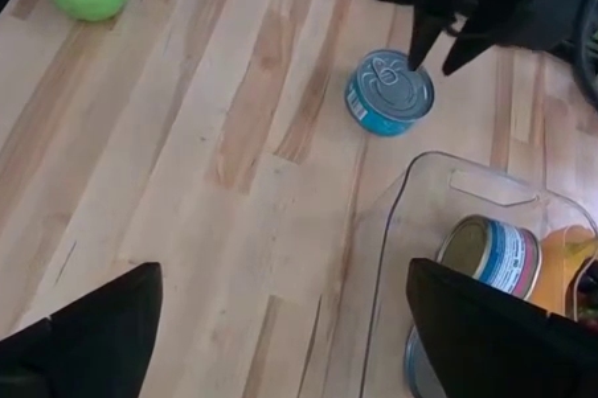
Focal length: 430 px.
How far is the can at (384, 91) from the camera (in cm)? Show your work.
Real span ≈ 8.0 cm
Edges: (355, 69), (419, 118)
Span in pixels = √((419 − 355)² + (118 − 69)²) = 81 px
Distance = focal length × real span / span in pixels = 430 × 8.0 / 81 = 42.5 cm
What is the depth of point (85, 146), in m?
0.375
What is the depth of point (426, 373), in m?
0.340
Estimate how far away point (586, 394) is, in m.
0.058
